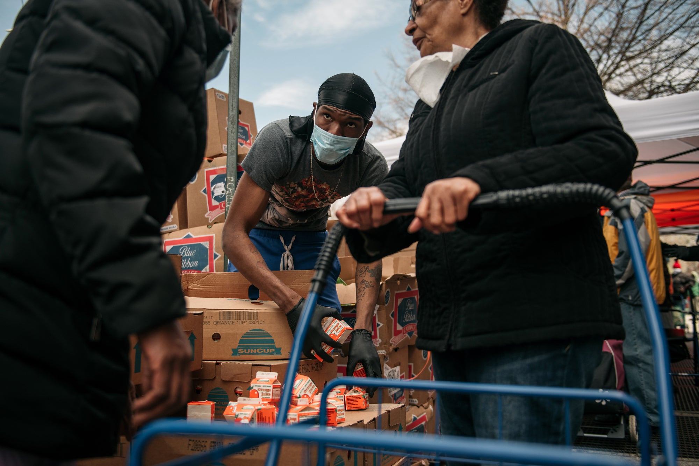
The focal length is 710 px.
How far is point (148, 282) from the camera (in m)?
0.960
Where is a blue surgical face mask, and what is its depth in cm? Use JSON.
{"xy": [330, 145], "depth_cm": 206.2}
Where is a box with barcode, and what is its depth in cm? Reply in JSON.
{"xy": [242, 329], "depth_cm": 202.9}
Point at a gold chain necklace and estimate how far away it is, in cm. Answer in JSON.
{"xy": [314, 182], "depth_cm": 213.6}
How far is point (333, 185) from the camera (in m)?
2.159
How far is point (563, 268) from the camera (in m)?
1.148
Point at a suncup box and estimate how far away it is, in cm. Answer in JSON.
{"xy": [243, 376], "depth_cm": 195.9}
